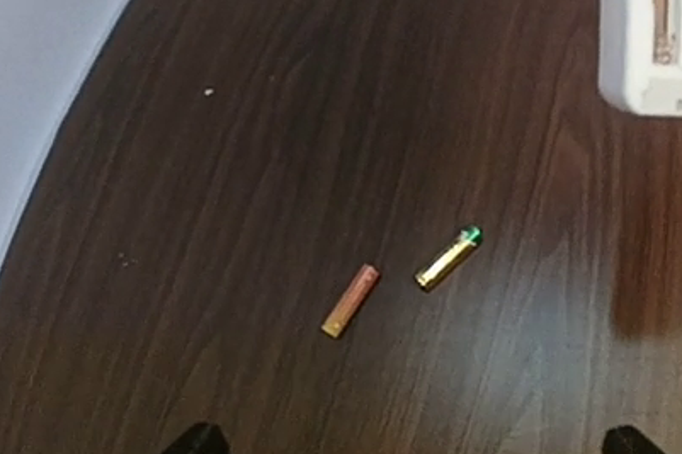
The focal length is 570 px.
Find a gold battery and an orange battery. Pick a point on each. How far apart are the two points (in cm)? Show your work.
Gold battery: pixel (448, 257), depth ≈ 29.7 cm
Orange battery: pixel (351, 301), depth ≈ 30.0 cm
Difference across the image ≈ 5.7 cm
Depth difference = 30.0 − 29.7 = 0.3 cm
Distance = √(difference across the image² + depth difference²) = √(5.7² + 0.3²) = 5.7 cm
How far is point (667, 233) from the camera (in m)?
0.28
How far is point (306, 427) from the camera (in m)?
0.28
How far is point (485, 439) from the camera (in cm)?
25.7
